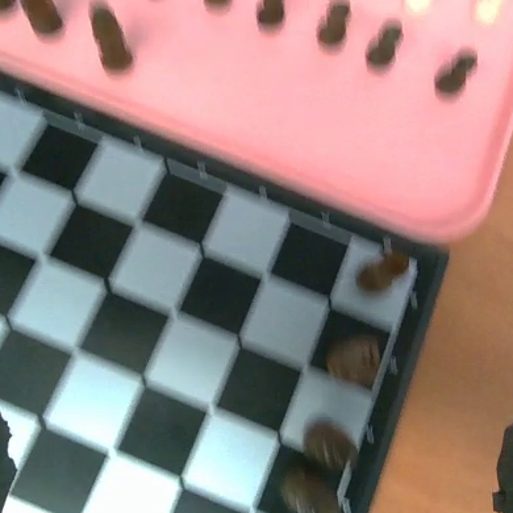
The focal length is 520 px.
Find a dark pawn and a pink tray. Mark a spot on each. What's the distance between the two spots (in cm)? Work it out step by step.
Dark pawn: at (380, 53), depth ≈ 27.2 cm
Pink tray: at (366, 141), depth ≈ 27.2 cm
Gap in the image plane ≈ 4.8 cm
Depth gap = 27.2 − 27.2 = 0.0 cm
Total distance = √(gap in the image plane² + depth gap²) = √(4.8² + 0.0²) = 4.8 cm
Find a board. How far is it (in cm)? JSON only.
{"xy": [147, 300], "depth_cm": 23.0}
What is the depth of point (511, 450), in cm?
8.9
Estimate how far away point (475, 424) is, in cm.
24.3
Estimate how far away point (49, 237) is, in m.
0.234
